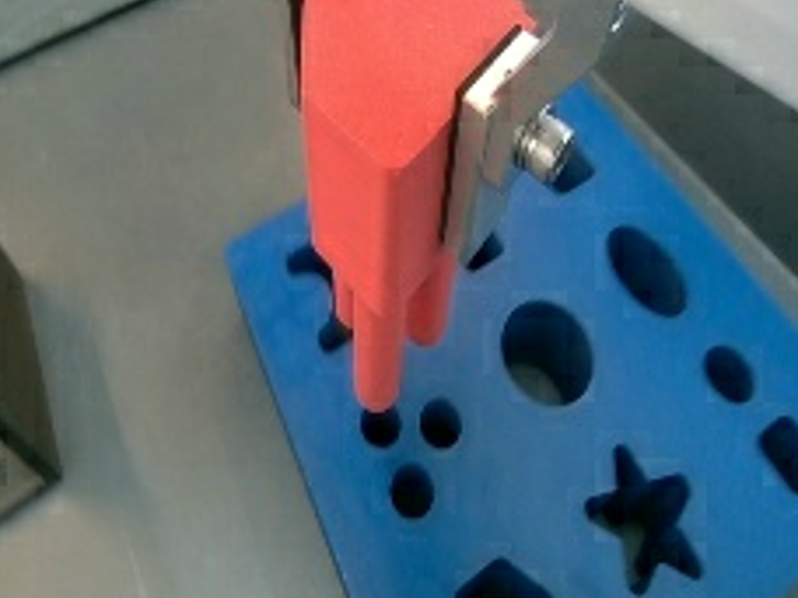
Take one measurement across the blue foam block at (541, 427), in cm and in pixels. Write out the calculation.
Actual span ~ 23.2 cm
Opposite edges: (320, 510), (795, 332)
Span in the image = sqrt((795 - 320)**2 + (510 - 332)**2) = 507 px
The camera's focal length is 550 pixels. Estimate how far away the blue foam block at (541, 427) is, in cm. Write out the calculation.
Depth = focal length * actual span / span in the image = 550 * 23.2 / 507 = 25.2 cm
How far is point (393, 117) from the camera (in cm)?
11.4
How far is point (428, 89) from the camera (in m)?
0.117
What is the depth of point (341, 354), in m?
0.261
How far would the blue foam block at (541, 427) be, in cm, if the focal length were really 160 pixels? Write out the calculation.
Depth = focal length * actual span / span in the image = 160 * 23.2 / 507 = 7.3 cm
